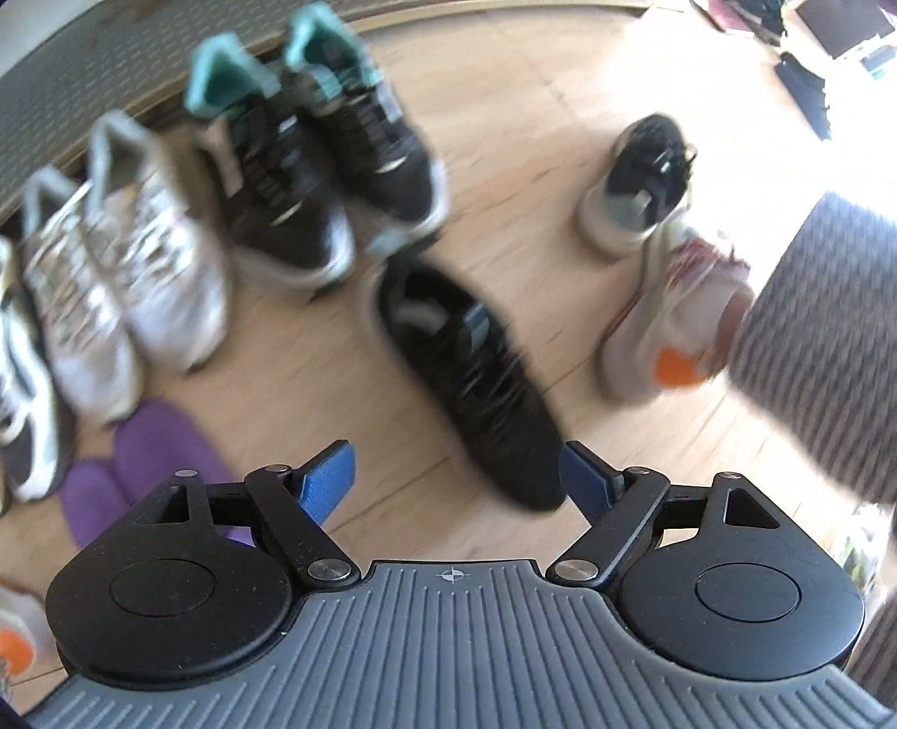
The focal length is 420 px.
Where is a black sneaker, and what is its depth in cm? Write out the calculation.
Position in the image: (476, 387)
Edge pixels: (440, 408), (518, 351)
Span in the image = √((518 - 440)² + (408 - 351)²) = 97 px
Physical span ≈ 6.8 cm
Depth = focal length × physical span / span in the image = 420 × 6.8 / 97 = 29.4 cm
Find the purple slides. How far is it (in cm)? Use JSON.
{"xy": [140, 465], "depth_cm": 26.8}
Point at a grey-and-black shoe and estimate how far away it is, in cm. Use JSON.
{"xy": [639, 185], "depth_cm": 37.8}
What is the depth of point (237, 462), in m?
0.314
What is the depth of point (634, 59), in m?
0.522
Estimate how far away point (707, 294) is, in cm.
32.2
